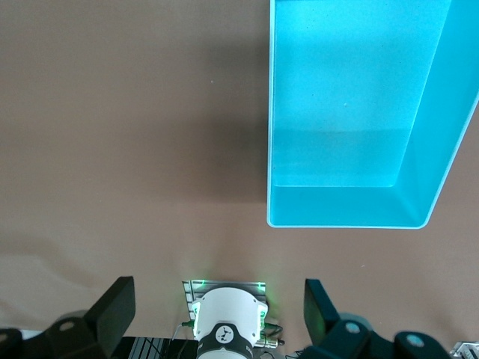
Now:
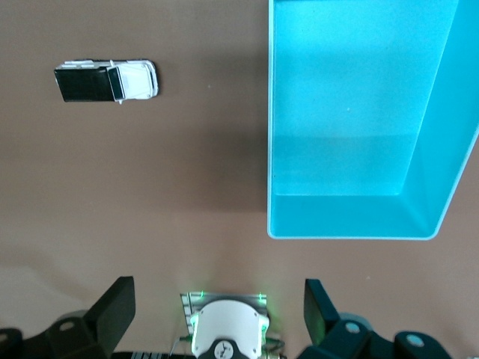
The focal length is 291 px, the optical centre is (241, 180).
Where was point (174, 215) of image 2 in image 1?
[177, 205]
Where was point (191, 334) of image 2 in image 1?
[193, 320]
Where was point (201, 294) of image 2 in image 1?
[203, 281]
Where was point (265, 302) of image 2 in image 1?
[264, 289]
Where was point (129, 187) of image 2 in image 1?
[134, 178]
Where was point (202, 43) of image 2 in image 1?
[205, 40]
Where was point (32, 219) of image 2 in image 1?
[40, 209]
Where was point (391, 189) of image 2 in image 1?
[386, 181]
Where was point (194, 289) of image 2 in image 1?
[196, 276]
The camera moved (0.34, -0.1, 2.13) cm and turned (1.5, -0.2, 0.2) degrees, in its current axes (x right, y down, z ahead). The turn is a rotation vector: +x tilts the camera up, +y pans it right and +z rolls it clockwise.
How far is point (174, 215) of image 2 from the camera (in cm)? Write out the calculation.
Match in image 1: (177, 205)
Lens distortion: small
With the camera's turn undone = (177, 205) rotated by (-1.5, 0.2, -0.2) degrees = (178, 213)
Shift in x = 178 − 174 = 4 px, too small to triangulate
Estimated depth ≈ 54.4 cm
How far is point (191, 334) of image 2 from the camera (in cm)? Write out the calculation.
Match in image 1: (193, 320)
Lens distortion: small
With the camera's turn undone = (193, 320) rotated by (-1.5, 0.2, -0.2) degrees = (194, 330)
Shift in y = 330 − 334 = -4 px, too small to triangulate
Estimated depth ≈ 74.8 cm
